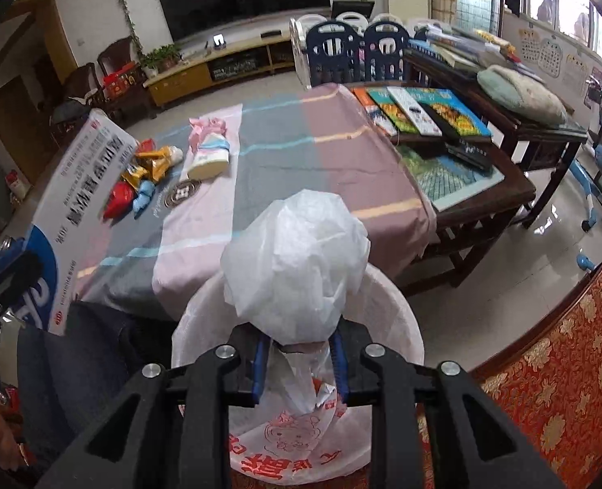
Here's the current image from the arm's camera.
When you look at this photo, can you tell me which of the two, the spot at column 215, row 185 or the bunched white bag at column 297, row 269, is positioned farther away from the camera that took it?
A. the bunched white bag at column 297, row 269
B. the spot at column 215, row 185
B
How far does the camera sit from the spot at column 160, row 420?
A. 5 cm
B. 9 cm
A
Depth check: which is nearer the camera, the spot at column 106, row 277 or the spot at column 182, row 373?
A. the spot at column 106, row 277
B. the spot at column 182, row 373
B
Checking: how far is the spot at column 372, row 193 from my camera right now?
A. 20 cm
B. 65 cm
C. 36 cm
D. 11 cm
C
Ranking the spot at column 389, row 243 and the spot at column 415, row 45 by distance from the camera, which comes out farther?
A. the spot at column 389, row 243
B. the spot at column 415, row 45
B
